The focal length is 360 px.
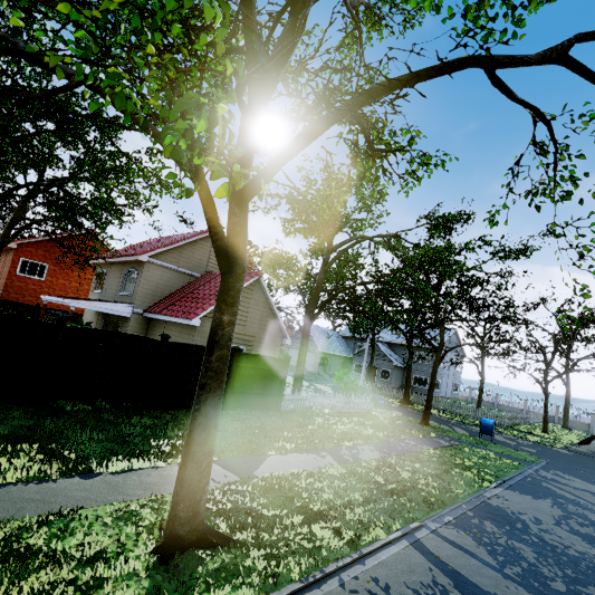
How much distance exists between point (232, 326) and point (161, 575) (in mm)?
3372

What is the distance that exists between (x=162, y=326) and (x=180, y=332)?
1978mm

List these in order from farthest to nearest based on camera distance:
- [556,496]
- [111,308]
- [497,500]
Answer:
1. [111,308]
2. [556,496]
3. [497,500]

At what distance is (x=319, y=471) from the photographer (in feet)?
30.6

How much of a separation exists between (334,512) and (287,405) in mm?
9299

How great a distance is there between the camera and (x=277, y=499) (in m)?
7.06

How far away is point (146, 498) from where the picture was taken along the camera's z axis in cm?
604

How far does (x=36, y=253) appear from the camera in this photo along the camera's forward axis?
2943cm

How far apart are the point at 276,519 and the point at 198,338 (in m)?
11.9

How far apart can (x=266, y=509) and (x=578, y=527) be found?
8.79 metres

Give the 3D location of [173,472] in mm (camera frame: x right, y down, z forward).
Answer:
(-2623, 3695, 7417)

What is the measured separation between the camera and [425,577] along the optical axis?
5734 mm

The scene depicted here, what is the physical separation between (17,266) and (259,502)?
3166 cm

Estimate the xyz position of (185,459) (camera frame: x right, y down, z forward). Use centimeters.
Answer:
(-167, 240, 523)

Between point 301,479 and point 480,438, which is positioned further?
point 480,438

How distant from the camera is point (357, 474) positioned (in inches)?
388

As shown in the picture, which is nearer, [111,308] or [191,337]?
[191,337]

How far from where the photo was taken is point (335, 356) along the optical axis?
49.7 m

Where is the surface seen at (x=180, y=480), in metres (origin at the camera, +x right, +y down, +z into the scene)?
(-1.73, 2.69, 5.18)

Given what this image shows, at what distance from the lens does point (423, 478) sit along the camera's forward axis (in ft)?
35.5

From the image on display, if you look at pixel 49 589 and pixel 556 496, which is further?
pixel 556 496

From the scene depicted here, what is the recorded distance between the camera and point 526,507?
10.4 metres

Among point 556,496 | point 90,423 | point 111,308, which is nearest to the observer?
point 90,423
